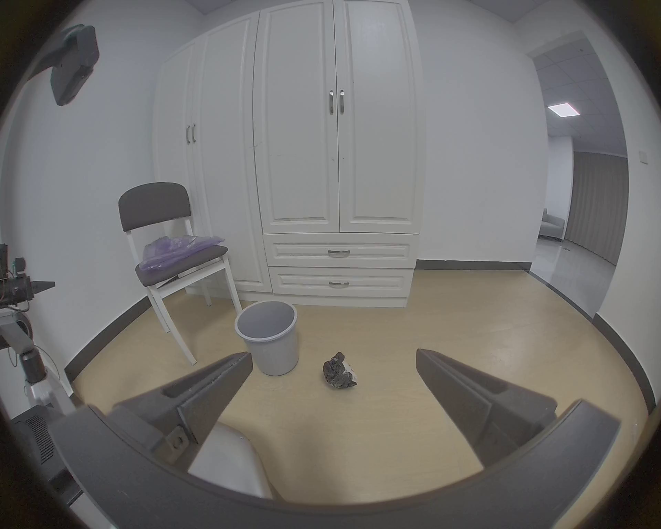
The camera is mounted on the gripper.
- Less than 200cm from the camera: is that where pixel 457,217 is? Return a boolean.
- true
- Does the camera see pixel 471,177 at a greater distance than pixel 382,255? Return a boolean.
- true
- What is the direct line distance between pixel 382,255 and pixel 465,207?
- ~102.0cm
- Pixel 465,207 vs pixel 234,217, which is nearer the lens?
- pixel 234,217
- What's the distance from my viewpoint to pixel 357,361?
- ~68.7cm
